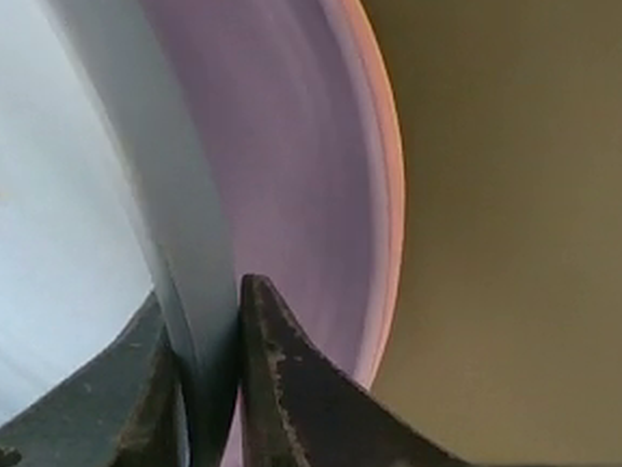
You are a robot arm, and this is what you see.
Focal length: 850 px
- Estimate the true distance between the surface at (109,420) and the surface at (305,94).
A) 5 in
B) 3 in
C) 2 in
- A) 5 in
- I want to know how far the surface at (508,208) is from the camera.
A) 8 in
B) 4 in
C) 2 in
- A) 8 in
- Please tell me the depth of the surface at (305,94) as seen from the camera.
A) 14 in
B) 8 in
- B) 8 in
- Of the surface at (109,420) and the surface at (325,292), which lies nearer to the camera?
A) the surface at (109,420)
B) the surface at (325,292)
- A) the surface at (109,420)
- Estimate how far from the lens the surface at (538,48) is.
A) 8 in
B) 14 in
C) 4 in
D) 27 in
- A) 8 in
- Compute the depth of the surface at (214,98) in camera coordinates.
A) 18 in
B) 8 in
C) 4 in
D) 38 in
- B) 8 in
- Please estimate how far the surface at (214,98) lies from the surface at (508,208).
A) 2 in
B) 3 in
- B) 3 in
